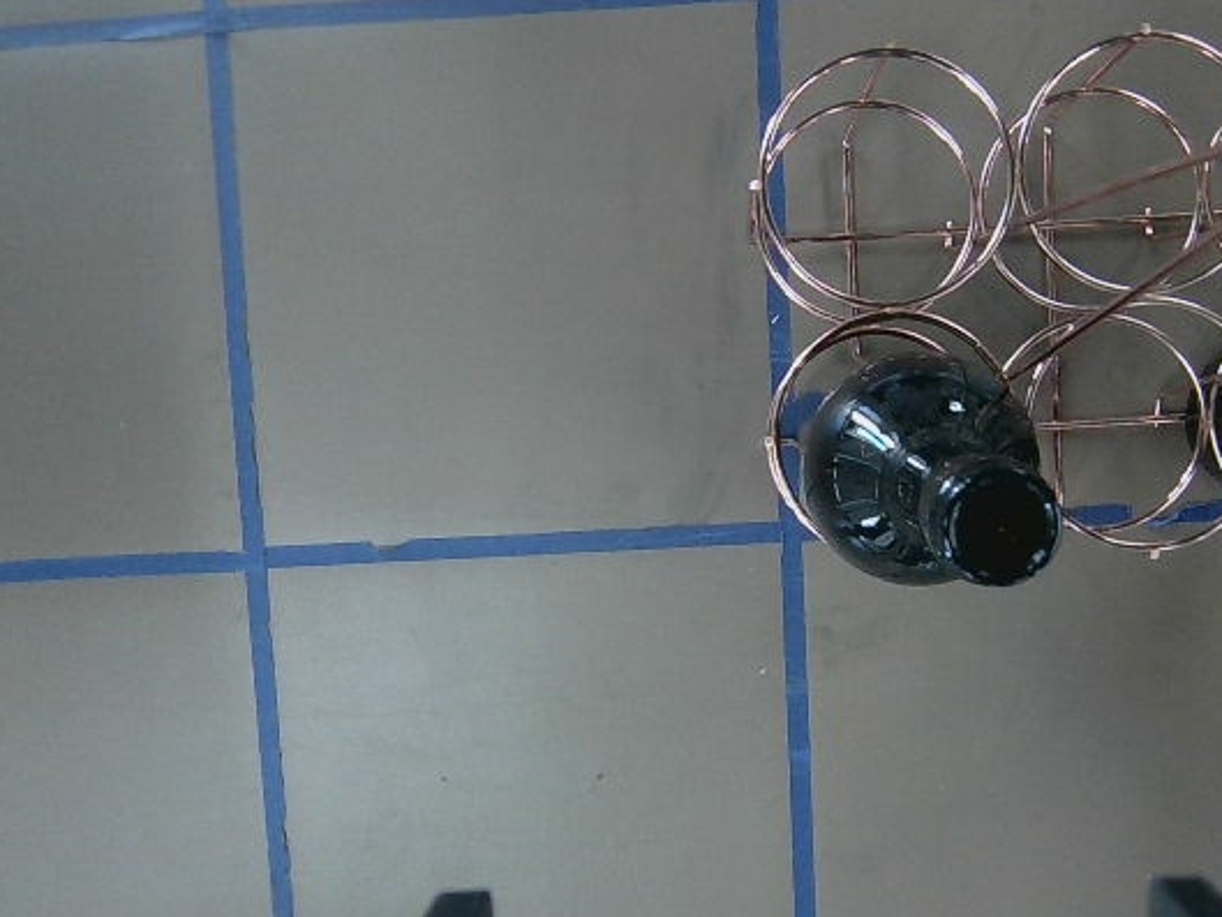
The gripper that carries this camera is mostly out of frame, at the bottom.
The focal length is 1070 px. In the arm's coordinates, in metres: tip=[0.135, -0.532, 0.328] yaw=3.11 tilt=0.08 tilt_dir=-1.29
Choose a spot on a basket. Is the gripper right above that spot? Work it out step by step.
Basket: at (915, 179)
Going straight down, the gripper lands at: (781, 624)
Offset right in the picture: about 0.062 m
Offset up in the picture: about 0.198 m
Picture right, in the arm's axes = (cos(yaw), sin(yaw)) = (cos(3.11), sin(3.11)) = (-1.000, 0.032)
Picture up, in the arm's axes = (-sin(yaw), cos(yaw)) = (-0.032, -1.000)
Move = offset right * picture right + offset up * picture up = 0.062 * (-1.000, 0.032) + 0.198 * (-0.032, -1.000) = (-0.068, -0.196) m
Target = tip + move = (0.135, -0.532) + (-0.068, -0.196) = (0.067, -0.728) m
Distance to move = sqrt((-0.068)^2 + (-0.196)^2) = 0.207 m
Lined up (within 0.02 m)? 0.207 >= 0.02, so no
